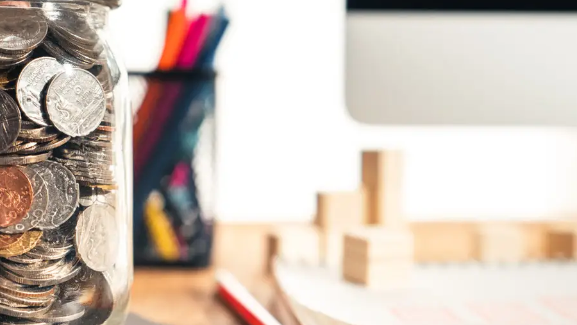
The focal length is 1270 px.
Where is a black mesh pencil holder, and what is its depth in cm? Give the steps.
Position in the image: (174, 167)
Edge pixels: (174, 72), (174, 264)
Span in the image = 264 - 72 = 192 px
True span ~ 9.5 cm
Depth = focal length * true span / span in the image = 1270 * 9.5 / 192 = 62.8 cm
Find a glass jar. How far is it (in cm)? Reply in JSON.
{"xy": [2, 154], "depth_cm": 38.6}
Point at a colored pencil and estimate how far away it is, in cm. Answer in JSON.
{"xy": [264, 322], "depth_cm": 46.0}
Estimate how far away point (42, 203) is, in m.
0.386
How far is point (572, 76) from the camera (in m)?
0.591
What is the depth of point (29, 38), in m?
0.391
